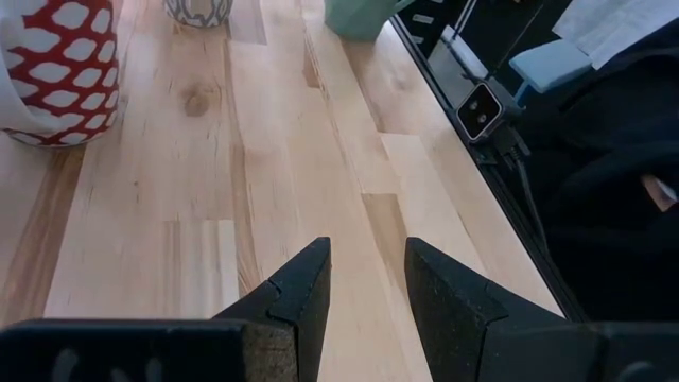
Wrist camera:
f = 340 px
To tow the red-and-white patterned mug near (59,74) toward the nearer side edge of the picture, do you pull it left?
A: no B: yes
B: yes
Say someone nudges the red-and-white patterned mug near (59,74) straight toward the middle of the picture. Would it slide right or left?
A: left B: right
B: right
